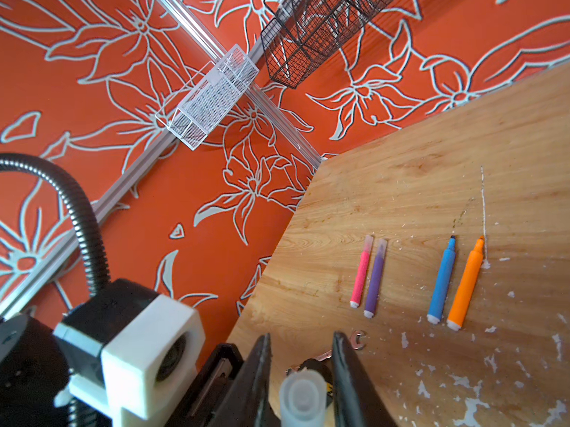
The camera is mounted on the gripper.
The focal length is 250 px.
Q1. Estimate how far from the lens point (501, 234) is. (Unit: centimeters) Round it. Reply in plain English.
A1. Point (501, 234) appears at a camera distance of 31 centimetres.

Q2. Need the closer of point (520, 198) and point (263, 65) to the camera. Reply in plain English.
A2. Point (520, 198) and point (263, 65) differ in depth, and the closer of them is point (520, 198).

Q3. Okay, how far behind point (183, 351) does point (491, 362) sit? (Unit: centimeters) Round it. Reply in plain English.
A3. The depth of point (491, 362) minus the depth of point (183, 351) comes out to 13 centimetres.

